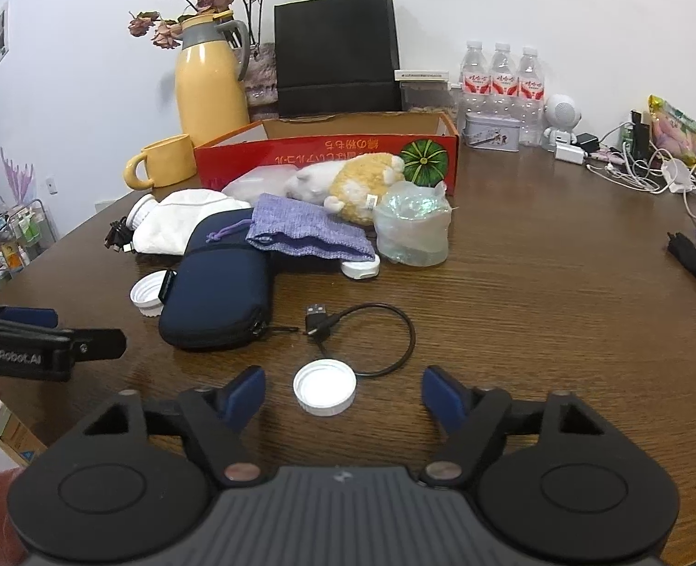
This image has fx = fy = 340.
Query: Tell me how far into the scene point (220,521) sits, measured from the camera. Say it as you would aloud.
Result: Four centimetres.
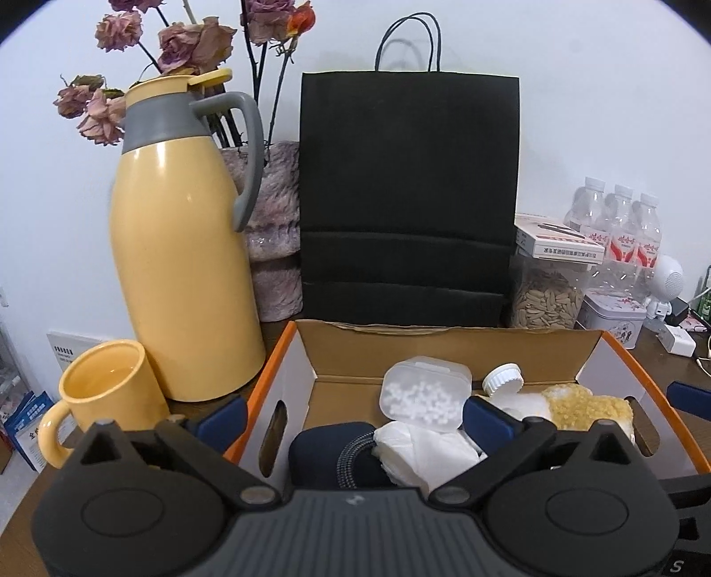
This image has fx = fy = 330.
Query: Tell me how far into the scene point (481,156) sits, measured from the camera. Say it as you would aloud.
Result: Thirty-one centimetres.
